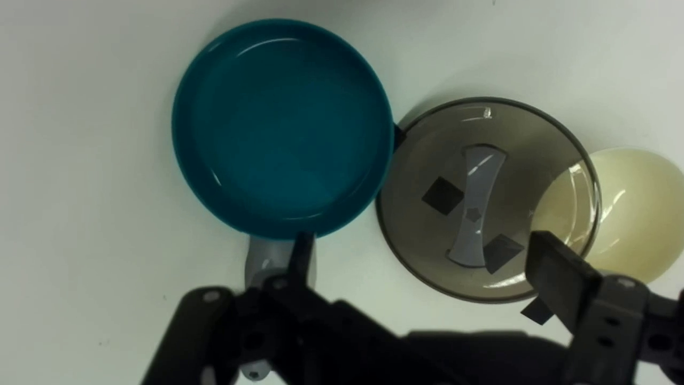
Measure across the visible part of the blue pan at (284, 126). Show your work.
Real size: about 11.6 cm
Opposite edges: (172, 129), (393, 129)
Size in the image = 393 - 172 = 221 px
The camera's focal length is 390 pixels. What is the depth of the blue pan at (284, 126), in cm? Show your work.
Distance = focal length * real size / size in the image = 390 * 11.6 / 221 = 20.5 cm
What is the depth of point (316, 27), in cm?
19.3
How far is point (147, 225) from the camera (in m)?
0.244
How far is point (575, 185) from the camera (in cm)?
21.6
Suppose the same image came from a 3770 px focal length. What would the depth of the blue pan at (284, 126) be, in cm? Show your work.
Distance = focal length * real size / size in the image = 3770 * 11.6 / 221 = 197.9 cm
